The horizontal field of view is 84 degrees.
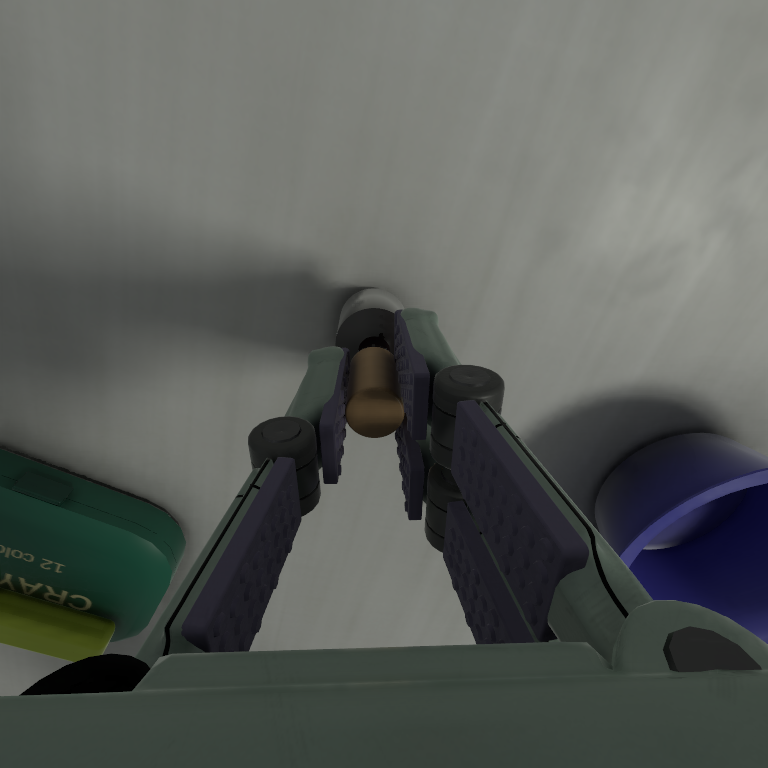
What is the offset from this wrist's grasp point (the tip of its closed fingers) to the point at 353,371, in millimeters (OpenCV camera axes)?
(-6, -8, 2)

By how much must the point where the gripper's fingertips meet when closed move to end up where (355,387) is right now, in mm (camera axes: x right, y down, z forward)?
(-5, -3, -9)

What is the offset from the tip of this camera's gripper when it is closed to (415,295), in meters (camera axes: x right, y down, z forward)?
(0.017, -0.043, 0.058)

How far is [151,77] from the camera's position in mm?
149

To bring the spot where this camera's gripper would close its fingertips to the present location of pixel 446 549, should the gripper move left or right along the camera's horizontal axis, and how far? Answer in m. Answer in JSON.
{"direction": "right", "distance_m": 0.018}

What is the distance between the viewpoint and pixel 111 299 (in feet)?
0.606

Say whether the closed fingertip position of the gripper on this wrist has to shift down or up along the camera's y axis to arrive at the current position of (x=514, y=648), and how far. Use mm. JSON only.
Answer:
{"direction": "down", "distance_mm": 22}

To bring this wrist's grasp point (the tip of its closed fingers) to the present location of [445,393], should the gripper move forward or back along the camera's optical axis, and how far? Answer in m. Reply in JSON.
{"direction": "back", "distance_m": 0.044}

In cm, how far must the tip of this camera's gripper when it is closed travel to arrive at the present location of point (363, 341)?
3.3

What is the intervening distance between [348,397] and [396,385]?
1.5cm

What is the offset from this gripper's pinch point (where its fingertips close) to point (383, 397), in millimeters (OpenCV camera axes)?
(3, 0, -12)

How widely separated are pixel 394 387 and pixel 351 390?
0.012 m

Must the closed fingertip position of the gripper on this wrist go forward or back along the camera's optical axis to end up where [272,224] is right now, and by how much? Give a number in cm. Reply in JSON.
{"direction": "forward", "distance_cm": 4.2}

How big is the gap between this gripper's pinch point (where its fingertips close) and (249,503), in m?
0.061

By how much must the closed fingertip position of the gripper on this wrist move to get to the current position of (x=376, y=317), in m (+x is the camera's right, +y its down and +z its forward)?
(0.001, -0.028, 0.028)

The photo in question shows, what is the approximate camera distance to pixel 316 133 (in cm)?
15.8

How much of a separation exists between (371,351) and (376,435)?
0.099 feet

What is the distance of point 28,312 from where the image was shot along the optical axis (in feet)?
0.611

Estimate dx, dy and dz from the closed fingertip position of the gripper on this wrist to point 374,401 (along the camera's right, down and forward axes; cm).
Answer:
(0.1, 0.1, -1.2)

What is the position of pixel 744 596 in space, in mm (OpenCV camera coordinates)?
(196, 115, 230)
